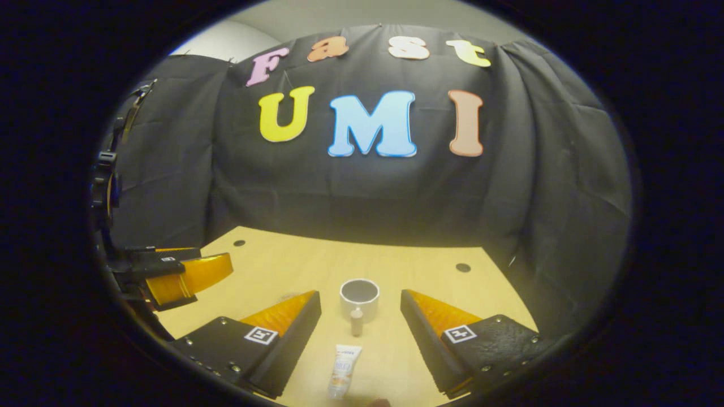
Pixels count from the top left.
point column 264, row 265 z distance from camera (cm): 51
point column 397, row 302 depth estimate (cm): 38
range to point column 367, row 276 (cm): 49
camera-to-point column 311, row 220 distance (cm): 69
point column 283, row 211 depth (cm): 70
